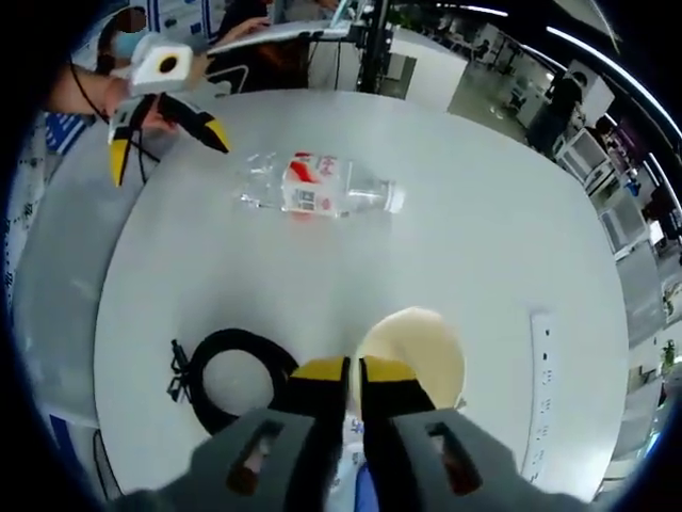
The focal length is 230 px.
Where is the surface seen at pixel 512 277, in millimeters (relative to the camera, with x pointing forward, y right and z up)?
(232, 207, -24)

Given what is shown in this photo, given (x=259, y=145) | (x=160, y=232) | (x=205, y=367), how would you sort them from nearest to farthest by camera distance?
(x=205, y=367) < (x=160, y=232) < (x=259, y=145)

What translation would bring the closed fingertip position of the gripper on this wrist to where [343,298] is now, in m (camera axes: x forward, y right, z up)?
(0.073, -0.018, 0.020)

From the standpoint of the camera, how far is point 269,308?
7.43 inches

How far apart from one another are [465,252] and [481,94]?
4.44m

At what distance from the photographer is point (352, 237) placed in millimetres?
228

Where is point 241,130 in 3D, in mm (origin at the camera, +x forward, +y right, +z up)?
(293, -181, 212)

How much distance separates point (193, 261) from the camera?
0.642 feet

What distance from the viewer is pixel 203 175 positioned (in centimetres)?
24.6

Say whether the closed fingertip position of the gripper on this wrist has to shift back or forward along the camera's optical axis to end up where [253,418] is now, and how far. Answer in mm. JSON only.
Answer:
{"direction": "back", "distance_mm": 76}

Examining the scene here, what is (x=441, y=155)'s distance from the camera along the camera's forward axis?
31.3 centimetres

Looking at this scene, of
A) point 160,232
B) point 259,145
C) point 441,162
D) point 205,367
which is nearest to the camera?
point 205,367

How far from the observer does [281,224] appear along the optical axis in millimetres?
226

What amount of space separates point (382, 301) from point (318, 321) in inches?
2.41

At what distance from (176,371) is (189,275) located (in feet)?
0.33

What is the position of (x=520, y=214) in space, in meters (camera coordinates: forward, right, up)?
(0.286, 0.279, 0.072)

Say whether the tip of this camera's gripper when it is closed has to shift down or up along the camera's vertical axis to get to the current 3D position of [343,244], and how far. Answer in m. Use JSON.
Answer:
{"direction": "up", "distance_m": 0.069}

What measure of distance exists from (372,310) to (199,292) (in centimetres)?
17.1

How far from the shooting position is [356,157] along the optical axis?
28.3 cm

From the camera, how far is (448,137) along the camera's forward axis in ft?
1.13

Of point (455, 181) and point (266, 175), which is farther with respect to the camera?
point (455, 181)

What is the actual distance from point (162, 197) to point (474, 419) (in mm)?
472

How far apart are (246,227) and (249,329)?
0.350 feet

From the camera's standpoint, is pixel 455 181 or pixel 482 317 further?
pixel 455 181

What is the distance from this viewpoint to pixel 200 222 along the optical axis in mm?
216

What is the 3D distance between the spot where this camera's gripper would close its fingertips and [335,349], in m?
0.06

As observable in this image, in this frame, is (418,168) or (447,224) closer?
(447,224)
